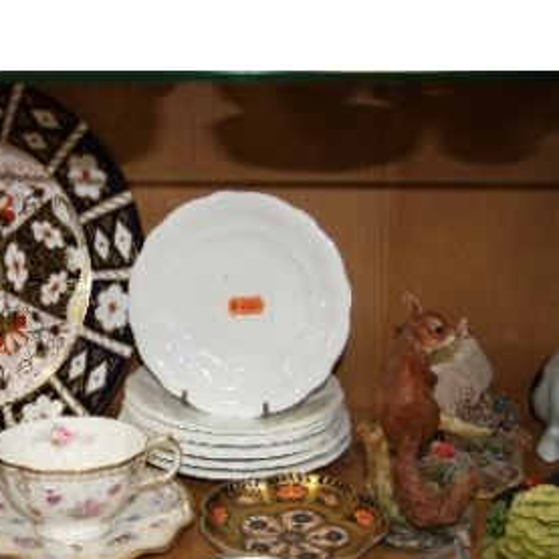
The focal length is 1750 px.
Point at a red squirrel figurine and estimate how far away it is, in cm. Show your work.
Position in the image: (418, 420)
Edges: (406, 295), (428, 525)
Span in the image = sqrt((428 - 406)^2 + (525 - 295)^2) = 231 px
Real span ≈ 14.6 cm
Depth = focal length * real span / span in the image = 1750 * 14.6 / 231 = 110.6 cm
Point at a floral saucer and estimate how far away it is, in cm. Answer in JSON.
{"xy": [109, 549], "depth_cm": 109.8}
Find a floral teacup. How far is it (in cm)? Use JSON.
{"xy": [75, 473], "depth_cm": 107.7}
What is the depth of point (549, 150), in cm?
120.6
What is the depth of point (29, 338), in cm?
121.1
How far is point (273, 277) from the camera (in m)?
1.198
